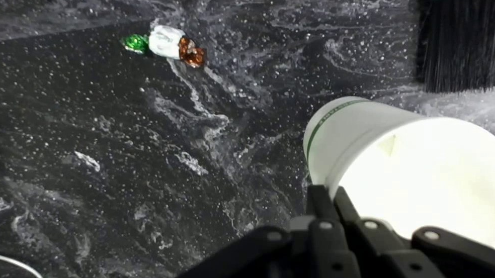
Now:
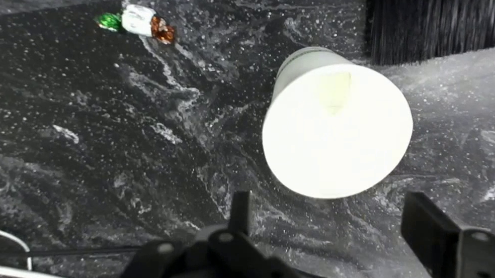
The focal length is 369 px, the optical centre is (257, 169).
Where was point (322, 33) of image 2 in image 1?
[367, 57]
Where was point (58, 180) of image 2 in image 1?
[77, 209]
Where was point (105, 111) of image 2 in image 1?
[128, 138]
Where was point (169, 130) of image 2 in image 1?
[195, 160]
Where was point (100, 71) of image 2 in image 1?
[125, 95]
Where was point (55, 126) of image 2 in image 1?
[76, 153]
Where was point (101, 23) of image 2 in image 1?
[127, 45]
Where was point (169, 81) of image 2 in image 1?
[197, 107]
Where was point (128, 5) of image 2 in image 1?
[156, 26]
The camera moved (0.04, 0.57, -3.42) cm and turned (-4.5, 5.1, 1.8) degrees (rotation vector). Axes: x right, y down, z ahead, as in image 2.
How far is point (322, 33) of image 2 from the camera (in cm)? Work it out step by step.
Same point in image 1: (367, 57)
Lens distortion: small
Corrected for the turn = (367, 57) rotated by (4.5, -5.1, -1.8) degrees = (331, 24)
Shift in x = 331 - 322 = 9 px, too small to triangulate
Estimated depth: about 29.3 cm
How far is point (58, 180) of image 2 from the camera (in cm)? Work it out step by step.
Same point in image 1: (77, 209)
Lens distortion: small
Corrected for the turn = (77, 209) rotated by (4.5, -5.1, -1.8) degrees = (37, 187)
Shift in x = 37 - 58 = -21 px
Pixels from centre = 37 - 257 = -220 px
Depth = (focal length * move right - pixels from centre * move ahead) / shift = (369 * 0.04 - (-220) * (-3.42)) / (-21) = (14.76 - 752.4) / (-21) = -737.64 / (-21) = 35.1 cm
